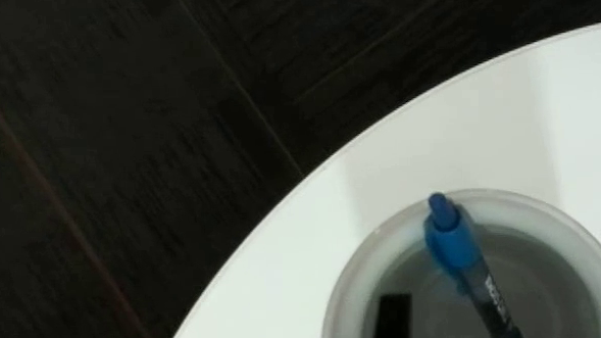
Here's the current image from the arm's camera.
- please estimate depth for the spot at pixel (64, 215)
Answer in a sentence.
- Looking through the camera, the spot at pixel (64, 215) is about 44 in away.
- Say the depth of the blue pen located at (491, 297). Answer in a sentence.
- The blue pen located at (491, 297) appears at a camera distance of 9 in.
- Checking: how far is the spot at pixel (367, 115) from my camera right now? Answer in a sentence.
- The spot at pixel (367, 115) lies at roughly 41 in from the camera.
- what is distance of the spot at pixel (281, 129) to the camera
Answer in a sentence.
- Along the camera's viewing axis, the spot at pixel (281, 129) is 42 in out.
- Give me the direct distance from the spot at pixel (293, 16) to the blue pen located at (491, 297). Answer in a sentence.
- The straight-line distance between the spot at pixel (293, 16) and the blue pen located at (491, 297) is 36 in.
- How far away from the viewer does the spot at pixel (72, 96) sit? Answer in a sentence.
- The spot at pixel (72, 96) is at a depth of 45 in.
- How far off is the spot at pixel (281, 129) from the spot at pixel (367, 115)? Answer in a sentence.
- The spot at pixel (281, 129) lies at a distance from the spot at pixel (367, 115) of about 5 in.
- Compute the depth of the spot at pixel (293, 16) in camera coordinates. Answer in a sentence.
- The spot at pixel (293, 16) appears at a camera distance of 43 in.
